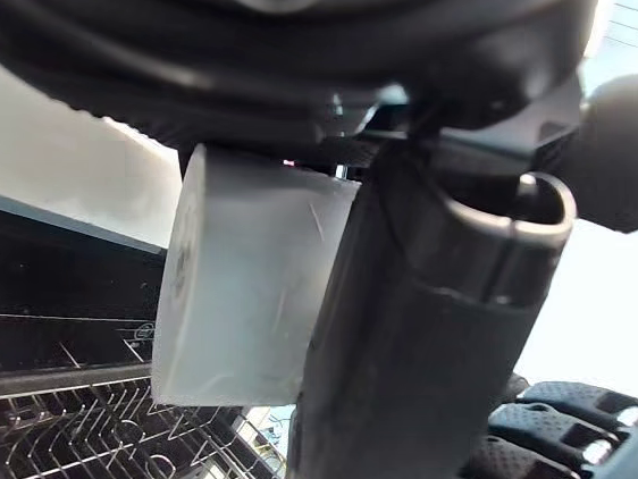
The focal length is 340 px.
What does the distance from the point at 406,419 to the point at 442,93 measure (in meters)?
0.056

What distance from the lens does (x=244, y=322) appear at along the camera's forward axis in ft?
0.264

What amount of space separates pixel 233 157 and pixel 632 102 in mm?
102

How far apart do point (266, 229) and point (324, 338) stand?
0.028 m

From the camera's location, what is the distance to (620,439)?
99 millimetres

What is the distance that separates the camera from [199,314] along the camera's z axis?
77 millimetres

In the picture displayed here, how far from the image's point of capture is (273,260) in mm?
81

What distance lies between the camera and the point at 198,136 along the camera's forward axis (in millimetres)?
75

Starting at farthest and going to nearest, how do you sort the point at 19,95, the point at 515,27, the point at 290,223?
the point at 19,95 → the point at 290,223 → the point at 515,27

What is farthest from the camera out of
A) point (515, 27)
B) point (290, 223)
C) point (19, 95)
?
point (19, 95)

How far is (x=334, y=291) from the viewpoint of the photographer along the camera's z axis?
0.069 m

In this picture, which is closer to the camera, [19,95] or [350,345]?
[350,345]

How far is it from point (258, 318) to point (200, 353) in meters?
0.015

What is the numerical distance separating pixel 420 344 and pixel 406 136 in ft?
0.114

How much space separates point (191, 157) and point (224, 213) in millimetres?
20

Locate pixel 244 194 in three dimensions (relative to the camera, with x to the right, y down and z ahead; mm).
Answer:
(-17, -10, 79)

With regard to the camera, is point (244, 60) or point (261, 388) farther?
point (261, 388)

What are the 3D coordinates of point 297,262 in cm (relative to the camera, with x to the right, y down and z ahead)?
(-0.5, 0.6, 8.2)

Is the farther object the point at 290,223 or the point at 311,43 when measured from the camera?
the point at 290,223

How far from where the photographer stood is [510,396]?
133mm

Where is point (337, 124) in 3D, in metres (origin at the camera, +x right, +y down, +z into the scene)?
(0.003, -0.019, 0.059)

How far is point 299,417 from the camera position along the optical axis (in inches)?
3.04

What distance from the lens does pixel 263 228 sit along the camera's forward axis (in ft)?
0.262
